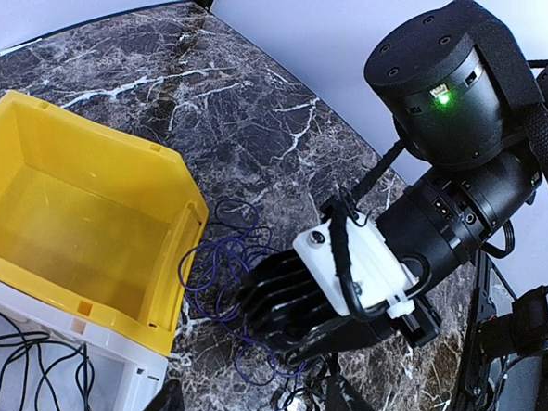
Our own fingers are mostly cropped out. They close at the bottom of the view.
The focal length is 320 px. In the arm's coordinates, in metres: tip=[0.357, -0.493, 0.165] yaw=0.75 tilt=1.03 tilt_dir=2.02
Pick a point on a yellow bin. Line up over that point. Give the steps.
Yellow bin: at (84, 212)
Spot straight below the gripper: (169, 392)
Offset right in the picture ≈ -0.085 m
Offset up in the picture ≈ 0.129 m
Picture right, in the arm's axes = (cos(yaw), sin(yaw)) = (cos(0.75), sin(0.75)) = (0.732, 0.682)
Picture up, in the arm's axes = (-sin(yaw), cos(yaw)) = (-0.682, 0.732)
Move = offset right × picture right + offset up × picture up = -0.085 × (0.732, 0.682) + 0.129 × (-0.682, 0.732) = (-0.150, 0.036) m
Target = tip + move = (0.357, -0.493) + (-0.150, 0.036) = (0.207, -0.457) m
Distance to move = √((-0.150)² + 0.036²) = 0.154 m
Lined up already (within 0.02 m)? 0.154 ≥ 0.02, so no
